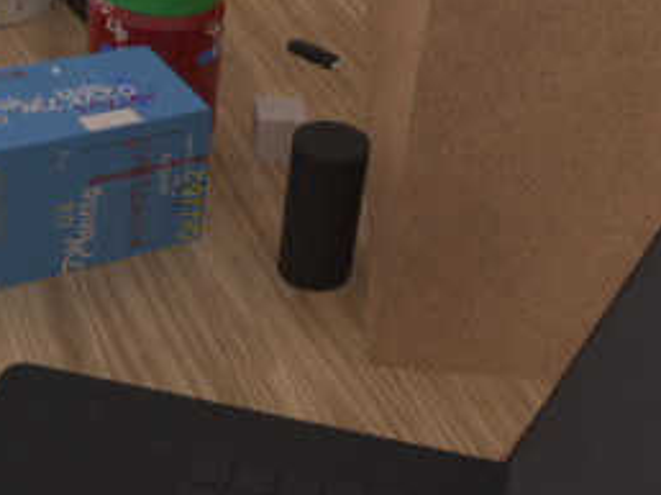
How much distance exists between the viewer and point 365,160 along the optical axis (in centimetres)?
69.0

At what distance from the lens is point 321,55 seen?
921 mm

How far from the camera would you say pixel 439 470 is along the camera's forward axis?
2.001 feet

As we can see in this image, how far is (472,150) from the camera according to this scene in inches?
24.06

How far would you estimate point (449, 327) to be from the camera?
66.7 cm

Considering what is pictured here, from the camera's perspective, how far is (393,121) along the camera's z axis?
2.245 ft

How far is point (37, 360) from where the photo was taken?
0.661 metres

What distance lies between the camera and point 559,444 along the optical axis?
0.543m
